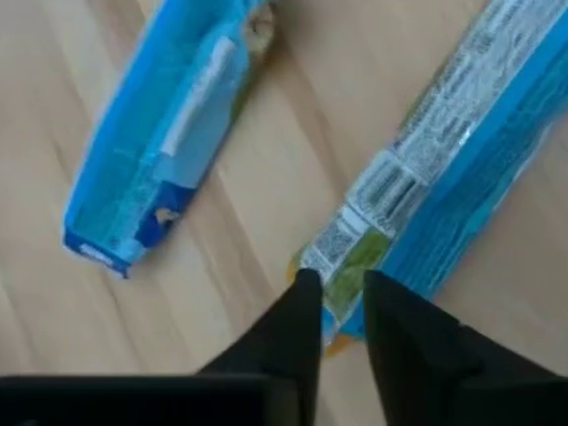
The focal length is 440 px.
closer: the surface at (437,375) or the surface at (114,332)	surface at (437,375)
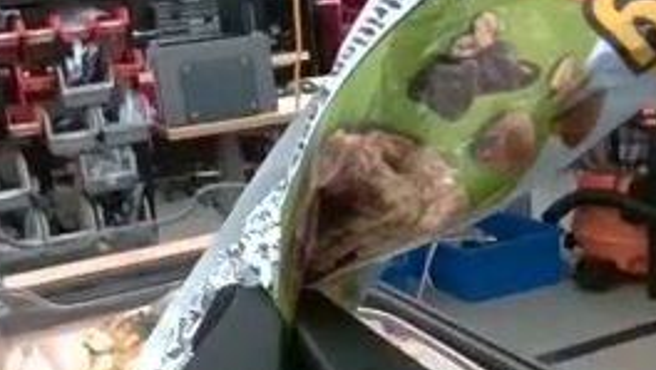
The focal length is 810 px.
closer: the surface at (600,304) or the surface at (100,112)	surface at (100,112)
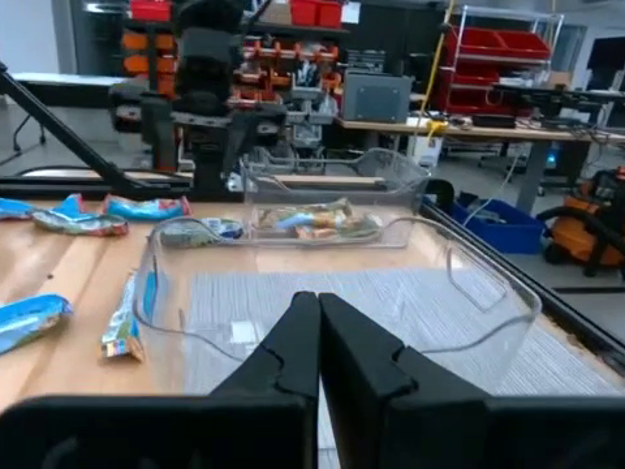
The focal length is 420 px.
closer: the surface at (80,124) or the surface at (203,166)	surface at (203,166)
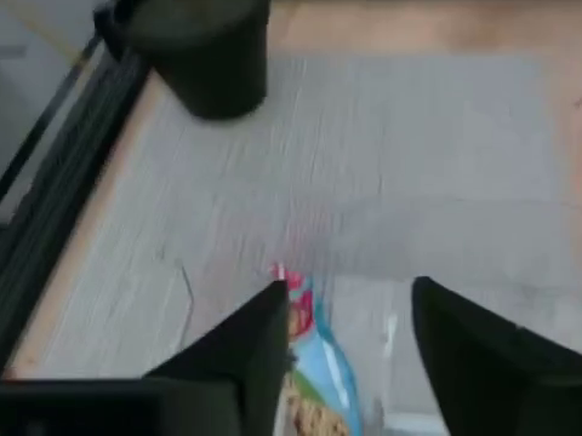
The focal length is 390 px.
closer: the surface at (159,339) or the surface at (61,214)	surface at (159,339)
